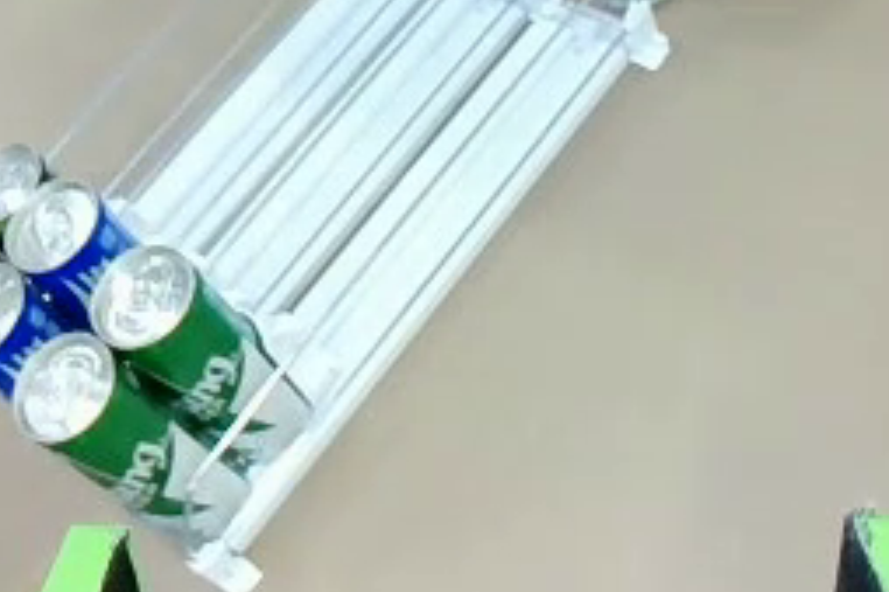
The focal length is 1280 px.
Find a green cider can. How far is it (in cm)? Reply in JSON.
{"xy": [85, 411], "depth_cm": 51.0}
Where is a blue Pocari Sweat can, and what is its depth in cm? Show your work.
Pixel: (64, 239)
Edges: (39, 282), (106, 215)
Apparent size = sqrt((106 - 39)**2 + (282 - 215)**2) = 95 px
Physical size ~ 4.5 cm
Distance = focal length * physical size / apparent size = 1280 * 4.5 / 95 = 60.6 cm
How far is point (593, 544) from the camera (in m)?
0.567
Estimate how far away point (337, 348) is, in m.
0.658
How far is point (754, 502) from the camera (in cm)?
55.7
